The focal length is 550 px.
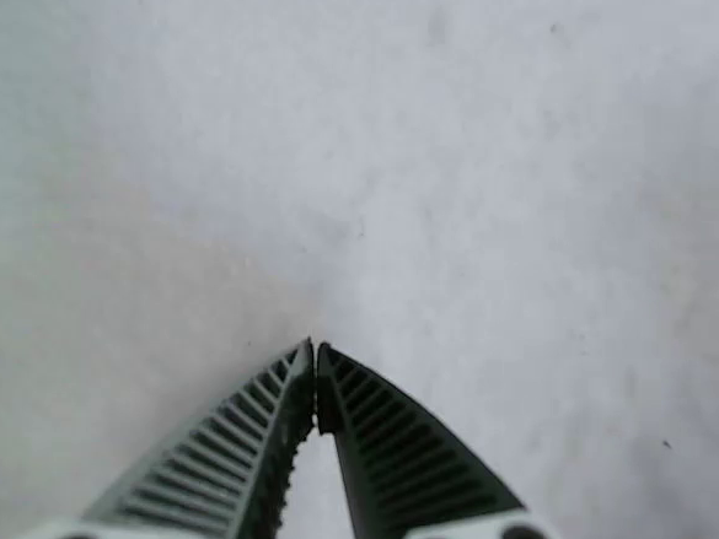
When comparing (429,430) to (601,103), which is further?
(601,103)

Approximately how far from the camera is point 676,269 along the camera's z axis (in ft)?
0.433

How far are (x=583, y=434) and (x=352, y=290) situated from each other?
0.210 feet

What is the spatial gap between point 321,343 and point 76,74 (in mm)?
88

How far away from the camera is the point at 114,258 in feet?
0.440

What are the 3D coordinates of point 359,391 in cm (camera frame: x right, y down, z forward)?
(0.0, 2.3, 10.6)

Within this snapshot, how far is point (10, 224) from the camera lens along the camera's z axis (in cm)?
13.4

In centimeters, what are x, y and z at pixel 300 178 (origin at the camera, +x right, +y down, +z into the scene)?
(-1.4, -2.2, 13.2)

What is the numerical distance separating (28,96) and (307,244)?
0.253ft

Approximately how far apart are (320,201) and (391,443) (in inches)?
2.43

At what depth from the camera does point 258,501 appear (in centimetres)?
8.2

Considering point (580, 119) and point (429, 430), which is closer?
point (429, 430)

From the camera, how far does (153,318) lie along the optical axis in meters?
0.134

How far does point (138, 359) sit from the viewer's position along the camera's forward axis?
135mm

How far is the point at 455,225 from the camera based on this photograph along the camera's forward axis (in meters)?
0.132

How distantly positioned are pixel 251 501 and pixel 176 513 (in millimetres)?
10

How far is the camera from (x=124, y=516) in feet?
0.248

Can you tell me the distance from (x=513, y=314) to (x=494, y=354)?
0.41 inches

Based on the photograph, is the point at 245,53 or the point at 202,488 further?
the point at 245,53

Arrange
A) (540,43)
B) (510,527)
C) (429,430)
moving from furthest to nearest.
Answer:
(540,43)
(429,430)
(510,527)

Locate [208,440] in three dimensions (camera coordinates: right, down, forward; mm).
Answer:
(-25, 28, 92)

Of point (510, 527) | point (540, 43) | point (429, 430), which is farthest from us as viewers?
point (540, 43)

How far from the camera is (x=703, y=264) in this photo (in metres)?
0.132
